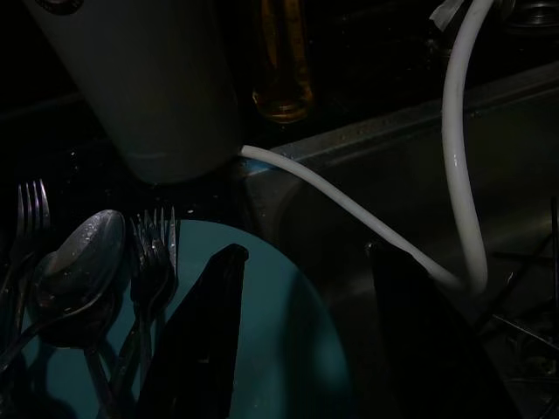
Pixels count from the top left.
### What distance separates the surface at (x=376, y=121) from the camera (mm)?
That's 348 millimeters.

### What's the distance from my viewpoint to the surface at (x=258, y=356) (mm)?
165 millimeters, roughly.

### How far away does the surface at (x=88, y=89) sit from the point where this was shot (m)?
Estimated at 0.251 meters.

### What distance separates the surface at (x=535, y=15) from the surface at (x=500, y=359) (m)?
Around 0.372 meters, point to point.

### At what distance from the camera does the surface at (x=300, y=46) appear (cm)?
Roughly 31.1 centimeters.

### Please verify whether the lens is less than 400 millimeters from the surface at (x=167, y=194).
yes

